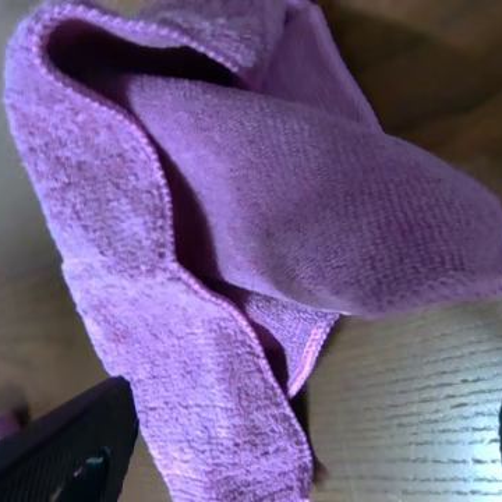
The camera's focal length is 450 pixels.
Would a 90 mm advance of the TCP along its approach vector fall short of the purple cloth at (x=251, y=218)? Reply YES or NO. NO
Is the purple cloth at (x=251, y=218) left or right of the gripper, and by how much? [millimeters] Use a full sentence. Centering the tool tip on the purple cloth at (x=251, y=218) calls for a sideways translation of 17 mm to the left.
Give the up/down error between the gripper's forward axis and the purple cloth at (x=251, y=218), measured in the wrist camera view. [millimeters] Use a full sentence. In the end effector frame, the vertical misalignment between the approach axis and the purple cloth at (x=251, y=218) is 27 mm up.
